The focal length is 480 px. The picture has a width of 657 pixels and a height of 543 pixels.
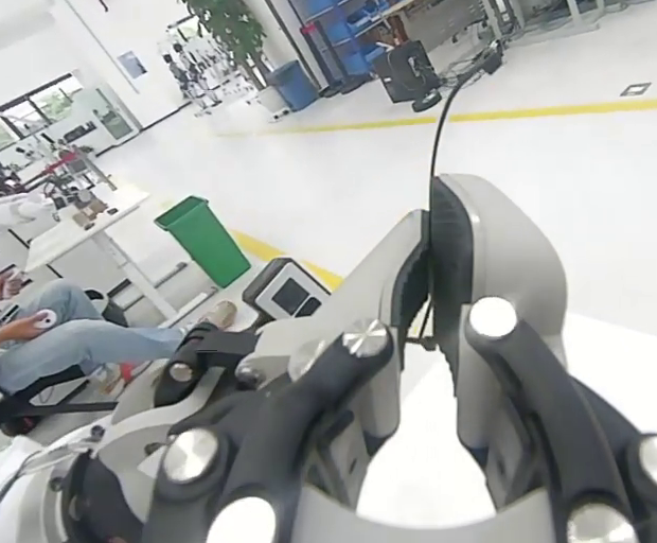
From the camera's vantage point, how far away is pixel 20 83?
6537mm

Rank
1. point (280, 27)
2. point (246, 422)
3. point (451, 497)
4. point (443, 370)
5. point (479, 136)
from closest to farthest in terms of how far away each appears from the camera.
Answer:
point (246, 422)
point (451, 497)
point (443, 370)
point (479, 136)
point (280, 27)

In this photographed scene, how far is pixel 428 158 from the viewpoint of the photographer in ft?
8.628

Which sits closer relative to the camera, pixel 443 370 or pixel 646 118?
pixel 443 370

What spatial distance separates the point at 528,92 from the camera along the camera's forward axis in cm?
256.0

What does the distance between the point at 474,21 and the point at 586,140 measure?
2423 mm

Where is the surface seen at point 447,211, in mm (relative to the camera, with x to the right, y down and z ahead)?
(28, -14, 105)

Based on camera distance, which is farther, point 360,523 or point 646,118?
point 646,118

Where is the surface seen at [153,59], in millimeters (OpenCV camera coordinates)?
(-2354, -2996, 6860)

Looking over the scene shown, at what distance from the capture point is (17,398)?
2.211m

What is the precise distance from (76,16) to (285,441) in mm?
8008

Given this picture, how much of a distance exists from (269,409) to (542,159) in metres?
2.187

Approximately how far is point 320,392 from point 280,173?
3.861 metres

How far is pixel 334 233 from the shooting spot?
2556 mm

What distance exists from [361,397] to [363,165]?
308.3 cm

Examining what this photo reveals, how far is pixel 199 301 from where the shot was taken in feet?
9.552

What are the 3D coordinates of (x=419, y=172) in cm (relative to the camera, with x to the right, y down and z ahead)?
(52.3, -56.5, 256.4)

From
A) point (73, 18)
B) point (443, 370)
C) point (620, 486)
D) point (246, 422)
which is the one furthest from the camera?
point (73, 18)

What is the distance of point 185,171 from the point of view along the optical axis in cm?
531.2

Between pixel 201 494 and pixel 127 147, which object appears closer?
pixel 201 494

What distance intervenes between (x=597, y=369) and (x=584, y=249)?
3.887 feet

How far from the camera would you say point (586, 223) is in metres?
1.515

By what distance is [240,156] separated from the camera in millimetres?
4900
